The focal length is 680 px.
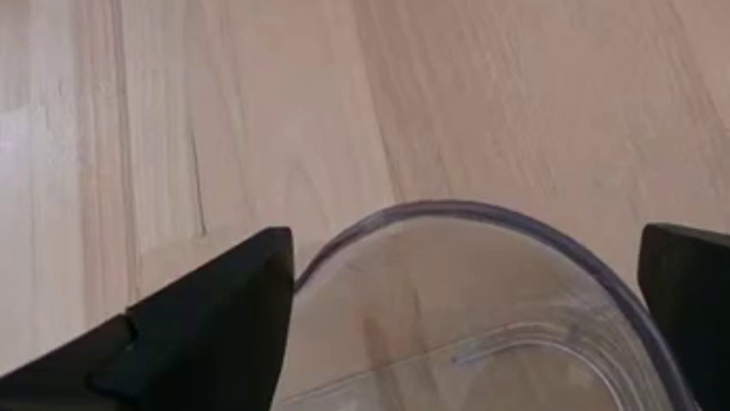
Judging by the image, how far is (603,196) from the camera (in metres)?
0.185

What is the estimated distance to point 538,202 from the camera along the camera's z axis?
0.630 feet

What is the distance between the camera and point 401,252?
205 millimetres

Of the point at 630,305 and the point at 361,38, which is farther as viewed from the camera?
the point at 361,38

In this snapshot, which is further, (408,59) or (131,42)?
(131,42)

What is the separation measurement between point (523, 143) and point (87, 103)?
0.557ft

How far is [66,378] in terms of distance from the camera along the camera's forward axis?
0.065m

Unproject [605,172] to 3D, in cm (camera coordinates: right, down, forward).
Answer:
(6.7, -0.9, 18.6)

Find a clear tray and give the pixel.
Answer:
(466, 344)

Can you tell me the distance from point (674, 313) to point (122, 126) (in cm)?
21.5

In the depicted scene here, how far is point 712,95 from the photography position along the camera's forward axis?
179mm

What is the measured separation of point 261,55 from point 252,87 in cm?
1.2

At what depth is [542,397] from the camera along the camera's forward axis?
0.182m

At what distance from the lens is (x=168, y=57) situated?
256mm

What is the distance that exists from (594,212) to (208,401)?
136mm

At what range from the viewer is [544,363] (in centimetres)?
18.4

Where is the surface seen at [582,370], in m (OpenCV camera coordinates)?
(0.057, 0.043, 0.180)

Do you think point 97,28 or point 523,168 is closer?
point 523,168
